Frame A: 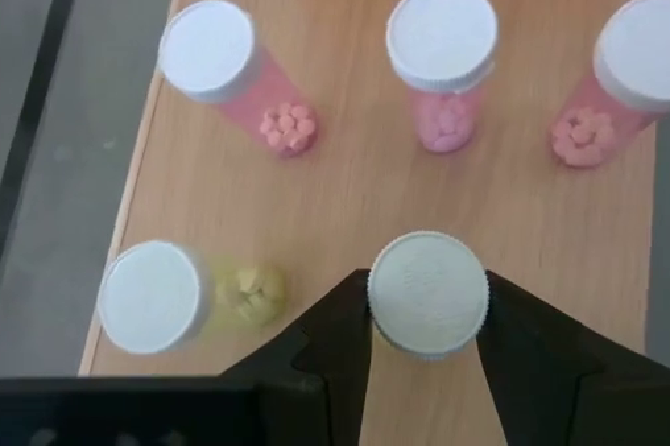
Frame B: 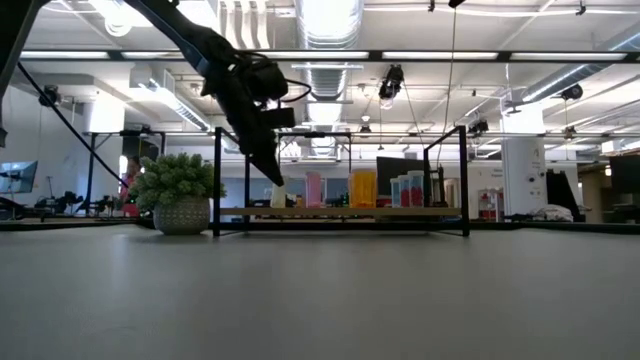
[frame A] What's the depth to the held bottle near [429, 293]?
9.0 centimeters
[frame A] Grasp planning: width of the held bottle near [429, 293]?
2.5 centimeters
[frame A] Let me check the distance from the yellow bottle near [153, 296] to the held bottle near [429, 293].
6.5 centimeters
